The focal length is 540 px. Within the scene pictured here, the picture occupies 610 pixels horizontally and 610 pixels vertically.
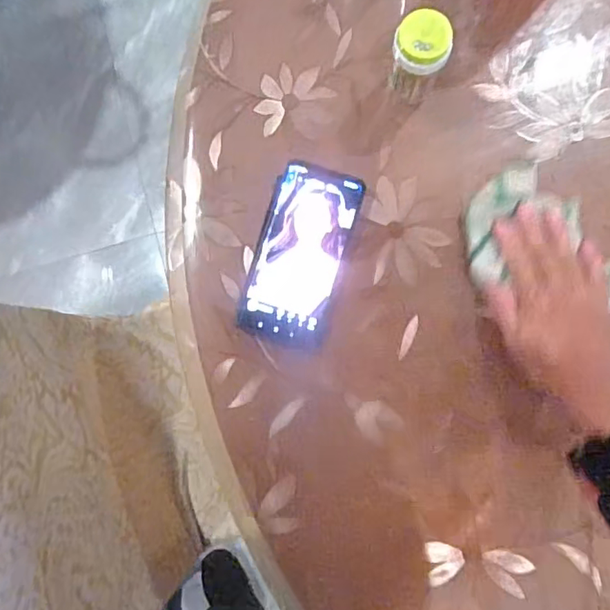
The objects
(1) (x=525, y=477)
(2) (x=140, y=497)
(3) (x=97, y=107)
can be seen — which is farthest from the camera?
(3) (x=97, y=107)

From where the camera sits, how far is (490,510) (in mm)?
477

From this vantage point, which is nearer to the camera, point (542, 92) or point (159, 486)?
point (542, 92)

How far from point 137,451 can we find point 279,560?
344 millimetres

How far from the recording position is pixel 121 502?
2.235ft

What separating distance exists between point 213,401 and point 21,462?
225 mm

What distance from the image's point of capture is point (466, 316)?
0.491m

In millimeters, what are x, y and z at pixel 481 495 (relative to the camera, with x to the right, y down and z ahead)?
(155, 167, 480)

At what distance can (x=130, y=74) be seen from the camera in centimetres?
132.7

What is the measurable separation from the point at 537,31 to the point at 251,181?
1.039ft

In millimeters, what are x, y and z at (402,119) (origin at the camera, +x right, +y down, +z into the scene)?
(94, -179, 517)

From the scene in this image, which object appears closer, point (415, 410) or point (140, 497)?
point (415, 410)

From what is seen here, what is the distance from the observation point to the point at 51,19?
1424mm

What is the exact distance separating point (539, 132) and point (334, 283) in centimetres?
24.2

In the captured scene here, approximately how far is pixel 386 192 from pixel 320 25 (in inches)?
7.19

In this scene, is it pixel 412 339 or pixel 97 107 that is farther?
pixel 97 107

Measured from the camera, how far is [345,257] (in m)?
0.507

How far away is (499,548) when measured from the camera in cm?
47.6

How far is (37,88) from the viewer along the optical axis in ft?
4.412

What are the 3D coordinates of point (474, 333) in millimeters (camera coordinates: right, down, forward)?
(152, 26, 489)

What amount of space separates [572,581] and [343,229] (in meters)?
0.363

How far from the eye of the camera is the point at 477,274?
1.615ft

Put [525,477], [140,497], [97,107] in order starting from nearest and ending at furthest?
[525,477] < [140,497] < [97,107]
